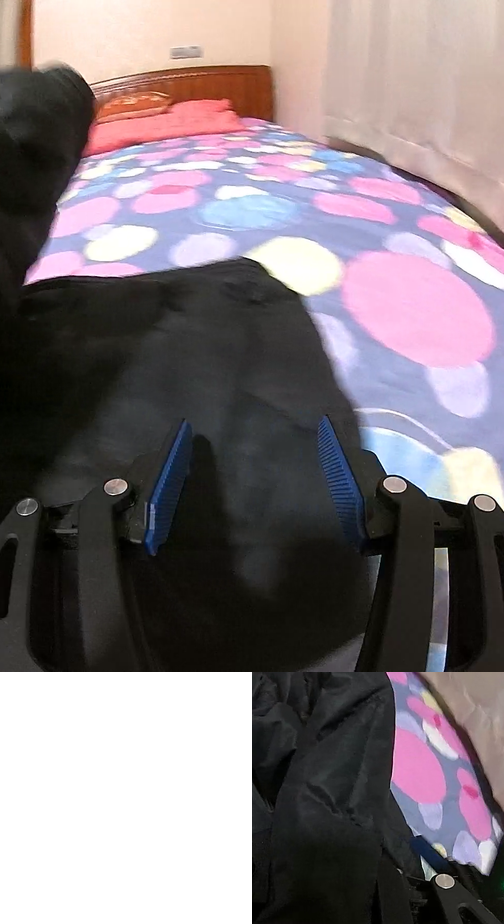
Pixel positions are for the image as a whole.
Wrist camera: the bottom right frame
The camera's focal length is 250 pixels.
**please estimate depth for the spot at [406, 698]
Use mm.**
619 mm

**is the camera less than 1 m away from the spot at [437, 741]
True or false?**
true

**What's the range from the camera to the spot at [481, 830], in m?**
0.501 m

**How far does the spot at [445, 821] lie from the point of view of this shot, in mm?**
440 mm

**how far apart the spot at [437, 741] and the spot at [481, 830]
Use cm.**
22.9 cm

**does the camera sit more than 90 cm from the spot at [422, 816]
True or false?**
false

